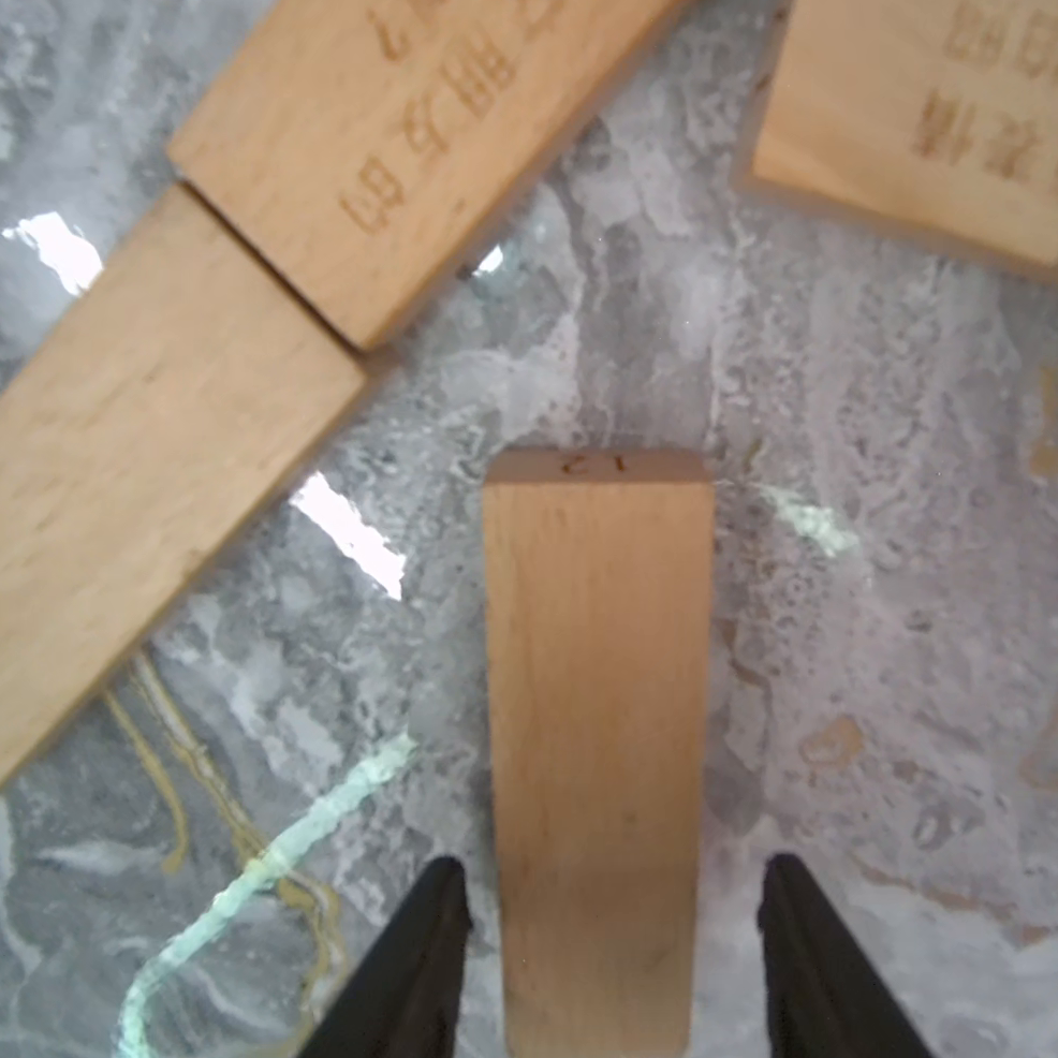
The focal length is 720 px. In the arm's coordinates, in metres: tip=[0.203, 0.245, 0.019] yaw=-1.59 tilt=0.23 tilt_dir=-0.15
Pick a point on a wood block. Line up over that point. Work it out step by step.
Wood block: pixel (187, 382)
Spot straight below the gripper: (609, 901)
Gap right in the picture ≈ -0.042 m
Gap up in the picture ≈ 0.064 m
Picture right, in the arm's axes = (cos(yaw), sin(yaw)) = (cos(-1.59), sin(-1.59)) = (-0.019, -1.000)
Picture up, in the arm's axes = (-sin(yaw), cos(yaw)) = (1.000, -0.019)
Move = gap right × picture right + gap up × picture up = -0.042 × (-0.019, -1.000) + 0.064 × (1.000, -0.019) = (0.065, 0.041) m
Goal = tip + move = (0.203, 0.245) + (0.065, 0.041) = (0.268, 0.286) m
Length of the move = √(0.065² + 0.041²) = 0.077 m
Lined up already (within 0.02 m)? 0.077 ≥ 0.02, so no
